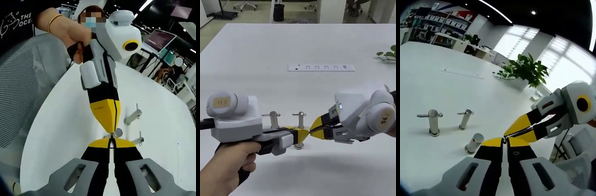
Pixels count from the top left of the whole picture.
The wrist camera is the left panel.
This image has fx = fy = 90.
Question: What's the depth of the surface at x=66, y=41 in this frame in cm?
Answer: 13.3 centimeters.

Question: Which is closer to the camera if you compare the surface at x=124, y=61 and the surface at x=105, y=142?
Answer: The surface at x=105, y=142.

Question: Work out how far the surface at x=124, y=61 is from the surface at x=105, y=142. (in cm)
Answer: 184.9 centimeters.

